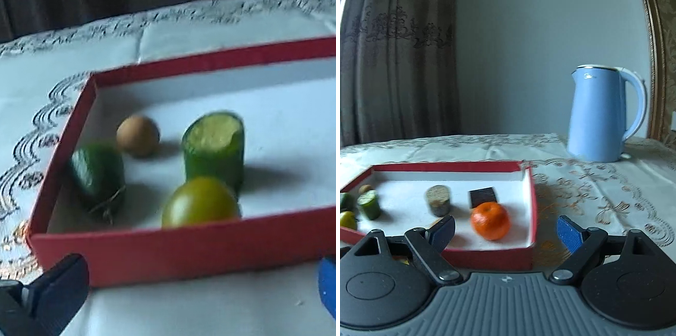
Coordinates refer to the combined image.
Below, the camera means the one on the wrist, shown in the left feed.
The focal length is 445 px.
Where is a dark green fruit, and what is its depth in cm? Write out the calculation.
Position in the image: (96, 173)
Edges: (78, 188), (124, 172)
Apparent size = √((124 - 78)² + (188 - 172)²) = 49 px
Physical size ≈ 2.6 cm
Distance = focal length · physical size / apparent size = 445 · 2.6 / 49 = 23.6 cm
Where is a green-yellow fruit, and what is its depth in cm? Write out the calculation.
Position in the image: (200, 201)
Edges: (164, 205), (235, 196)
Apparent size = √((235 - 164)² + (205 - 196)²) = 72 px
Physical size ≈ 3.0 cm
Distance = focal length · physical size / apparent size = 445 · 3.0 / 72 = 18.5 cm
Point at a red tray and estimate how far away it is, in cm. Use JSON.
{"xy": [193, 246], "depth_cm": 17.3}
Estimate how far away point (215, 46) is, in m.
0.454
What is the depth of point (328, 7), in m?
0.542
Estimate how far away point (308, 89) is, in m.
0.325
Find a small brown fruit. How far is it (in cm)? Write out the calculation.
Position in the image: (138, 135)
Edges: (116, 133), (159, 140)
Apparent size = √((159 - 116)² + (140 - 133)²) = 44 px
Physical size ≈ 2.7 cm
Distance = focal length · physical size / apparent size = 445 · 2.7 / 44 = 27.3 cm
